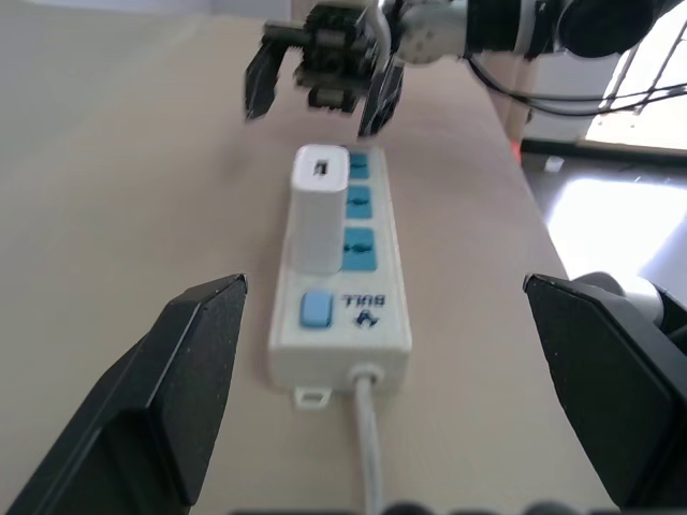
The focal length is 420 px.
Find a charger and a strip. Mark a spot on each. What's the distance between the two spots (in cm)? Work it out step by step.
Charger: at (318, 204), depth: about 17.3 cm
Strip: at (340, 295), depth: about 18.9 cm
Offset across the image: about 4.0 cm
Depth offset = 18.9 - 17.3 = 1.6 cm
Distance = sqrt(offset across the image^2 + depth offset^2) = sqrt(4.0^2 + 1.6^2) = 4.3 cm
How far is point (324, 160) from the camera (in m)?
0.18
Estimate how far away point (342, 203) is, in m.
0.17
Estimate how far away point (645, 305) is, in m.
0.29
